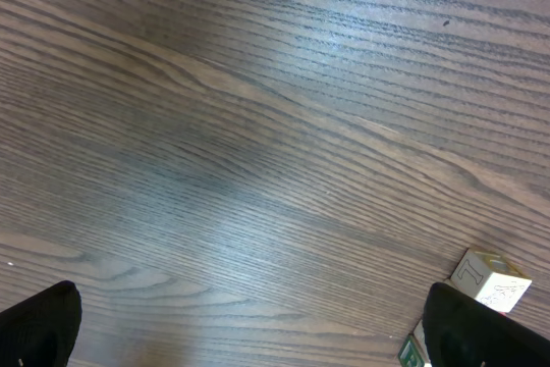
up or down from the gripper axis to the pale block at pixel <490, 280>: down
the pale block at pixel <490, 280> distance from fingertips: 21.6 centimeters
